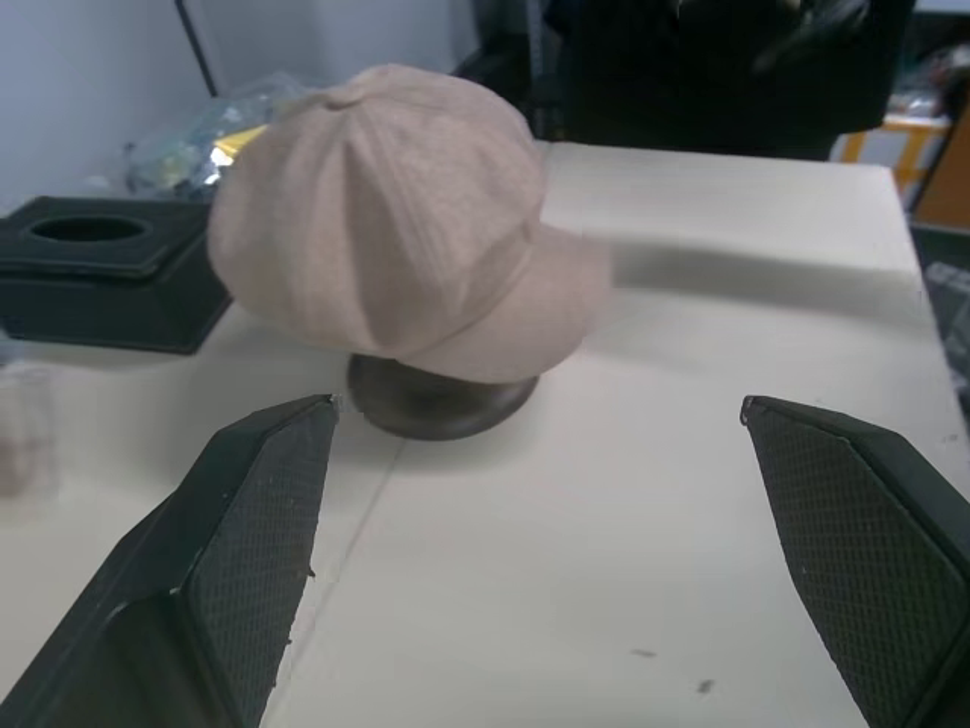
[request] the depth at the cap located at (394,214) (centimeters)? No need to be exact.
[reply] The camera is 29 centimeters from the cap located at (394,214).
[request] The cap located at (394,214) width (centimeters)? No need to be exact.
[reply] About 16 centimeters across.
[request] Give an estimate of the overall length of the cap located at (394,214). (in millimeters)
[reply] Best guess, 226 millimeters.
